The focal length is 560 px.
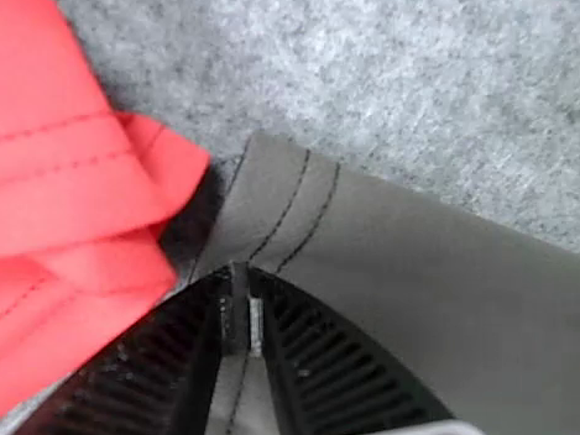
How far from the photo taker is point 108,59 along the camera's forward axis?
0.11 m

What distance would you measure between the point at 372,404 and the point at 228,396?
48 mm

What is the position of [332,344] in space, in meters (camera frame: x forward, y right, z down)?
(0.102, 0.007, 0.022)

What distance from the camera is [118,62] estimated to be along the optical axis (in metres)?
0.11

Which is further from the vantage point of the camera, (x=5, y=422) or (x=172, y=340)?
(x=5, y=422)

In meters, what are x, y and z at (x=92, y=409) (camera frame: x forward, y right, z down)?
(0.086, -0.030, 0.029)

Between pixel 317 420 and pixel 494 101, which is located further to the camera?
pixel 494 101

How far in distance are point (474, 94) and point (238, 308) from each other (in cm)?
6.6

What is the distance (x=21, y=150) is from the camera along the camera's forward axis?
8.1 centimetres

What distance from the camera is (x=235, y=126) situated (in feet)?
0.37

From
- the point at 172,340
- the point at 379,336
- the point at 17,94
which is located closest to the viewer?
the point at 17,94

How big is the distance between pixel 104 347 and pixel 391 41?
0.08 metres

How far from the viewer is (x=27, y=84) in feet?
0.27

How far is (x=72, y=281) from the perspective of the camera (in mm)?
85

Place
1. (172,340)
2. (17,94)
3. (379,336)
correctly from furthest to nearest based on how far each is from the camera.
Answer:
(379,336) > (172,340) > (17,94)

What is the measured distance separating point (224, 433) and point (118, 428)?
5.0cm

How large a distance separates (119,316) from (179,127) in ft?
0.13

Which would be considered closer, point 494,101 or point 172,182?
point 172,182

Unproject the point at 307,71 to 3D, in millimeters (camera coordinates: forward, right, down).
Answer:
(112, 3, -29)

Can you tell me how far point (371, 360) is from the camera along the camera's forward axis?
98 mm

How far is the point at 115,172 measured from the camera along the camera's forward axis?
83 mm

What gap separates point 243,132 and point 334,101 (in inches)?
0.78

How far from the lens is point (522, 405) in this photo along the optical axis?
130mm
